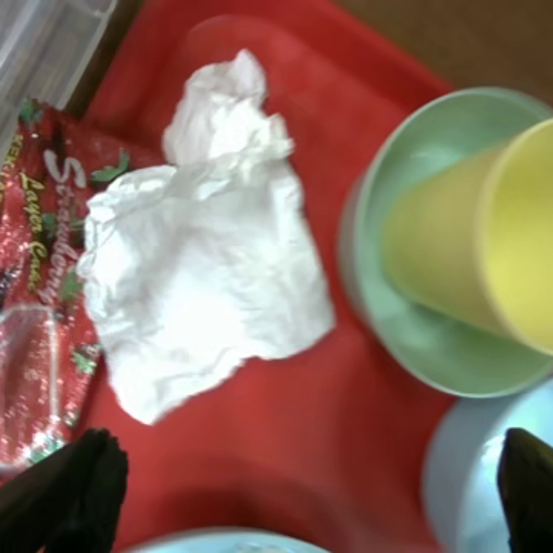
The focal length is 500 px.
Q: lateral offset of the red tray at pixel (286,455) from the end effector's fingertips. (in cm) left 1.1 cm
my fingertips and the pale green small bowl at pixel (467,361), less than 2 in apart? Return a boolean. false
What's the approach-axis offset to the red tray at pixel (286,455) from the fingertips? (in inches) approx. 3.6 in
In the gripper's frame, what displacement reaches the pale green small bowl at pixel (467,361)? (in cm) right 6.7 cm, down 5.5 cm, forward 10.7 cm
